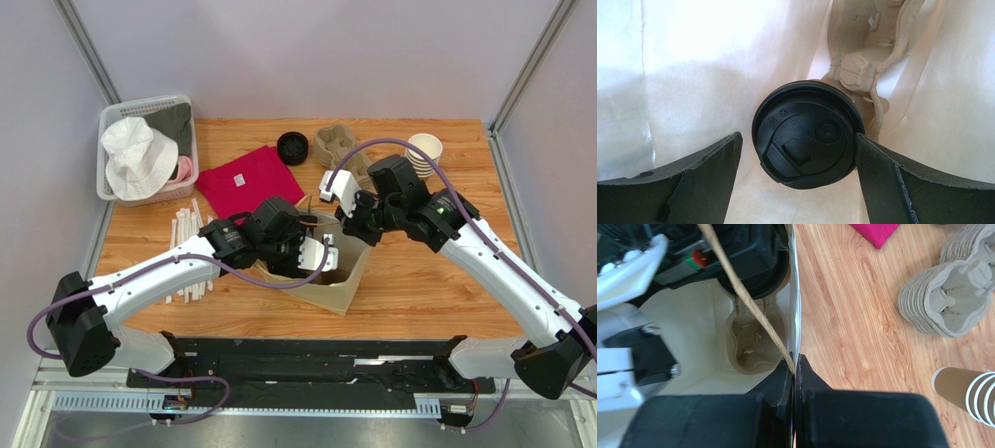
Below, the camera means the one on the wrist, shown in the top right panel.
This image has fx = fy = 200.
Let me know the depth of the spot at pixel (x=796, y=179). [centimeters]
15.3
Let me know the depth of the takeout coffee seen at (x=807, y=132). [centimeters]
14.7
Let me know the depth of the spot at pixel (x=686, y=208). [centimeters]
7.7
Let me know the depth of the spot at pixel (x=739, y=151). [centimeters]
14.5
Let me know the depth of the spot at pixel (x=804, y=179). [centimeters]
15.4
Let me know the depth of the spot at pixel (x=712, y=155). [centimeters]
9.9
